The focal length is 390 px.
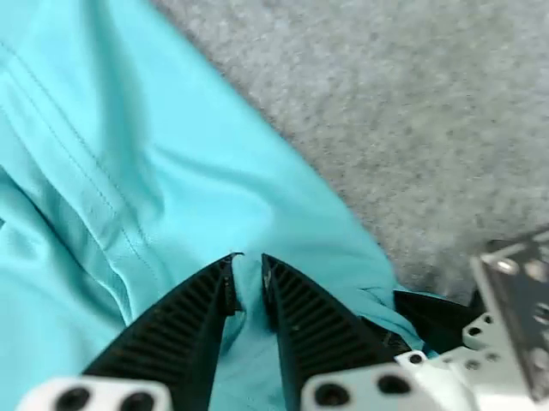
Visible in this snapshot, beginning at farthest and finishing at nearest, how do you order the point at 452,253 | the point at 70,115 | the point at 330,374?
the point at 452,253
the point at 70,115
the point at 330,374

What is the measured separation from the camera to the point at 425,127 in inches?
8.45

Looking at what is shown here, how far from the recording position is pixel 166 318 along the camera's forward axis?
0.098m

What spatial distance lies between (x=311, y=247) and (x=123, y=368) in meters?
0.121

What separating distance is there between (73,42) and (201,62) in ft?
0.171

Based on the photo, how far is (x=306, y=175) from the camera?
0.184 metres

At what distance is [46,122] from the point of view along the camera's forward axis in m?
0.167

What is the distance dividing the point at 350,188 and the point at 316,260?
49 mm

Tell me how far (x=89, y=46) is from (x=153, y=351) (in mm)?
132

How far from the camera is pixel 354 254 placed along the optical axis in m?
0.197

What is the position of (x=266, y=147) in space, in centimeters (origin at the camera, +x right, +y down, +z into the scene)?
(0.1, -2.4, 17.8)

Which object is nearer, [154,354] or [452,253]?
[154,354]

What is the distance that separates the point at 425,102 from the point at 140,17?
149 millimetres

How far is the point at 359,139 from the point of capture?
21.0cm

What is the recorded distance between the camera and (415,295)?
0.645 ft

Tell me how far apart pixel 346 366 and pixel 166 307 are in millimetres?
47

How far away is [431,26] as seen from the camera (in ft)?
0.665

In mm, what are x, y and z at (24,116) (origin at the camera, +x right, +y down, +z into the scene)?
(-102, -36, 166)

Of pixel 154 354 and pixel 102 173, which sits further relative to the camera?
pixel 102 173

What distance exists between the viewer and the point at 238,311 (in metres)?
0.128

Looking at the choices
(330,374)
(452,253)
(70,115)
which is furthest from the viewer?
(452,253)

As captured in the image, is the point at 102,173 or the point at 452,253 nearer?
the point at 102,173

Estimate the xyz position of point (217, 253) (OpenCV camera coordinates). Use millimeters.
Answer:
(-22, 24, 180)
